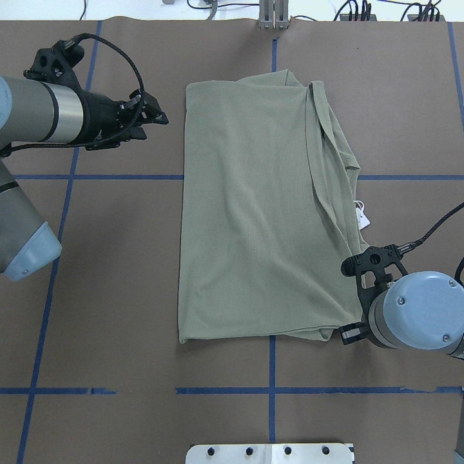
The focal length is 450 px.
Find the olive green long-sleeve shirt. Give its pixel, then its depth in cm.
(269, 172), 88.9 cm
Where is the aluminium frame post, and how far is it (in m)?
(272, 14), 0.992 m
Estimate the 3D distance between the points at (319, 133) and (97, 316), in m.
0.55
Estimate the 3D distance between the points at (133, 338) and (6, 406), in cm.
22.3
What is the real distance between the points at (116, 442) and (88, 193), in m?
0.46
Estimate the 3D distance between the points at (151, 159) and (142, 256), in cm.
20.3
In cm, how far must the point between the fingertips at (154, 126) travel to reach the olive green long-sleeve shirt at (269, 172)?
23.4
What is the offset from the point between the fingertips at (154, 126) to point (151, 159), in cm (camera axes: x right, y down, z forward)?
-4.5, 3.5, 13.4
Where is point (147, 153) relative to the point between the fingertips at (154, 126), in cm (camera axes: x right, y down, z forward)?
-5.4, 2.2, 14.1
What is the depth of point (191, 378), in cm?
76.2
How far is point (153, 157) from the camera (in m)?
0.91
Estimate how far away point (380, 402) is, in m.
0.76
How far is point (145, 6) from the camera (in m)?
1.20
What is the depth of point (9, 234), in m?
0.56
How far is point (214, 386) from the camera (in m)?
0.76
